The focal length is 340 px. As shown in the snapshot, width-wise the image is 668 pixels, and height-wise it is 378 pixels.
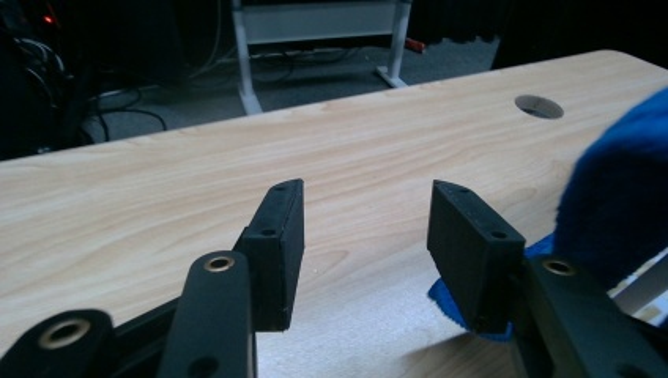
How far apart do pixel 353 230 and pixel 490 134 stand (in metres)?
0.182

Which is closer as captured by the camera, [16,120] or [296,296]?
[296,296]

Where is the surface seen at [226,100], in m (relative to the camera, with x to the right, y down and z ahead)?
(-0.490, -0.405, 1.544)

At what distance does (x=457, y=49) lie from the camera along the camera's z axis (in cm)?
217.1

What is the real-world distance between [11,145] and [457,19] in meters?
2.355

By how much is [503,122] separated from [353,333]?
26.5cm

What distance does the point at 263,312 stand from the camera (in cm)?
7.9

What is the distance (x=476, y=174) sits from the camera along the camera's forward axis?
0.277m

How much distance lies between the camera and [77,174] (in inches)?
10.09

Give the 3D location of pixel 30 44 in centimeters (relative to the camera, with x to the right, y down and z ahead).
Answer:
(-106.7, -50.9, 119.5)

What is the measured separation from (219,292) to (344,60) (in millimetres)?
2020

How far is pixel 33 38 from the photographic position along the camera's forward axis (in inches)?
48.87

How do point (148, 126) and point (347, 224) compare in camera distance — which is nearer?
point (347, 224)

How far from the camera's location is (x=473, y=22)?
227.2 cm

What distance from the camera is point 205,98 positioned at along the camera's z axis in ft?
5.087

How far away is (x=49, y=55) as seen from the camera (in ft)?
4.021

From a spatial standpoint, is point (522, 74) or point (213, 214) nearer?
point (213, 214)

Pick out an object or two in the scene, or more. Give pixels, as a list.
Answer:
- cloth [623, 196]
